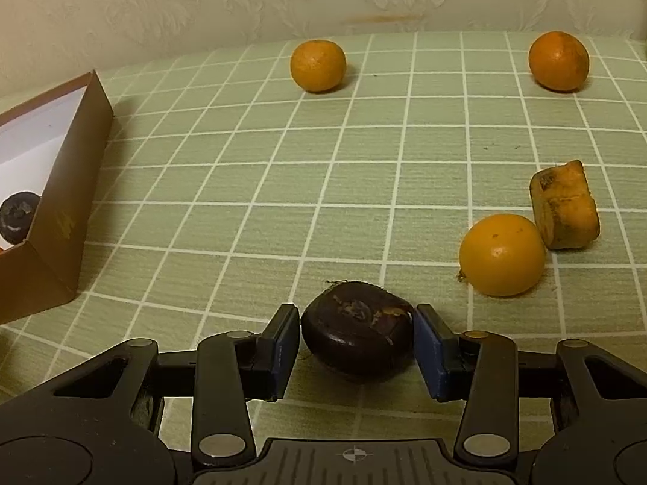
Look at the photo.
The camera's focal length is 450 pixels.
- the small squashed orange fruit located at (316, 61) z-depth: 29 centimetres.
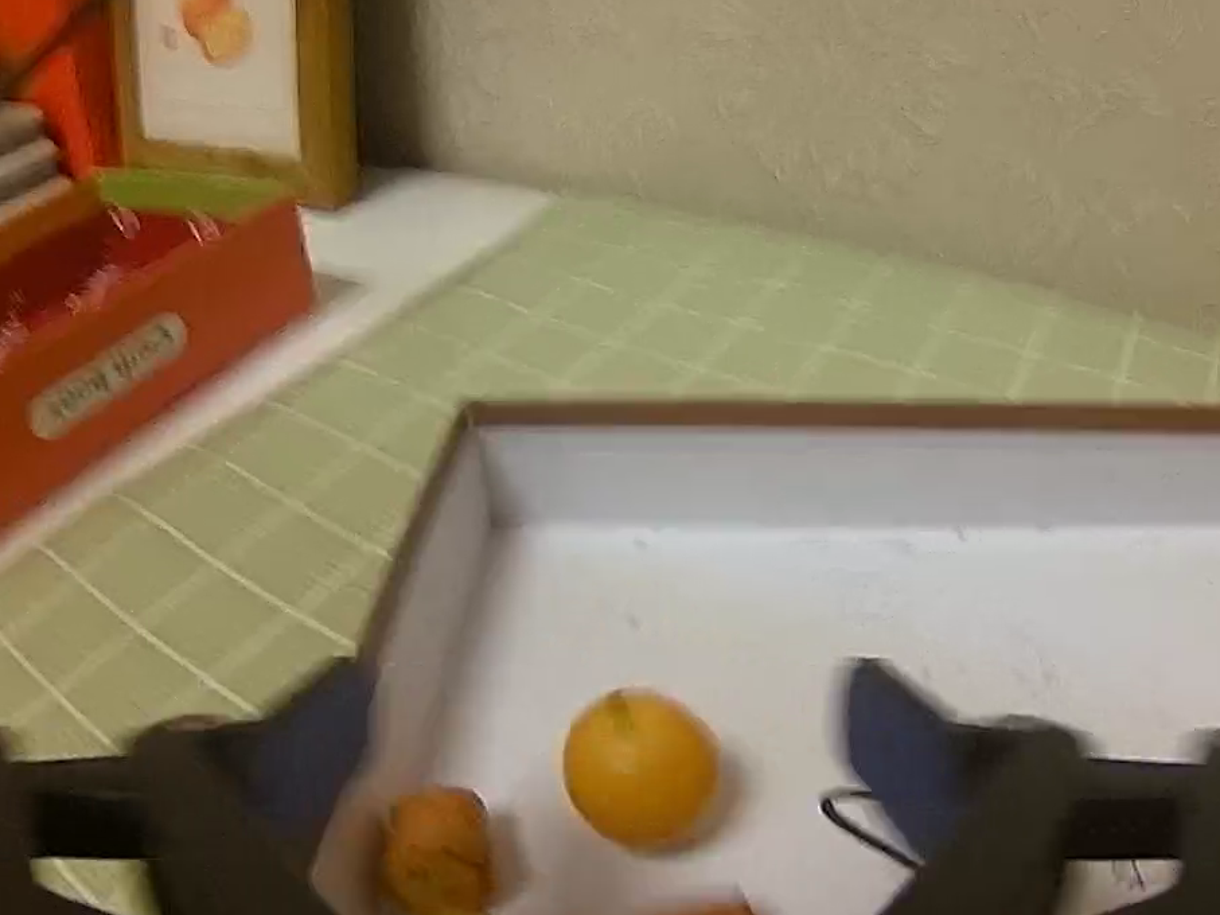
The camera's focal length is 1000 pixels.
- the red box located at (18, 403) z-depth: 32 centimetres.
